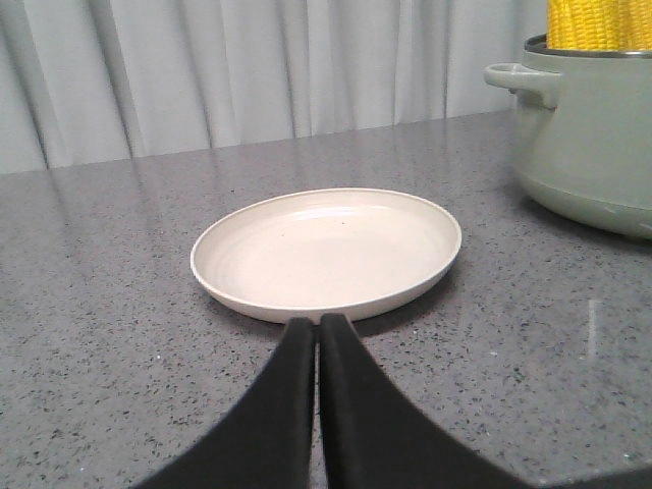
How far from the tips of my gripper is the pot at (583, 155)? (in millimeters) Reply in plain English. The gap from the gripper tips to the pot at (583, 155) is around 309 millimetres.
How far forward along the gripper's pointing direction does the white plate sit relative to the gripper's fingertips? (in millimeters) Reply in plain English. The axial distance from the jaws to the white plate is 242 millimetres.
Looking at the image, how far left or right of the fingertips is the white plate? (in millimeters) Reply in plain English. Lining my fingers up with the white plate takes a sideways move of 35 millimetres to the right.
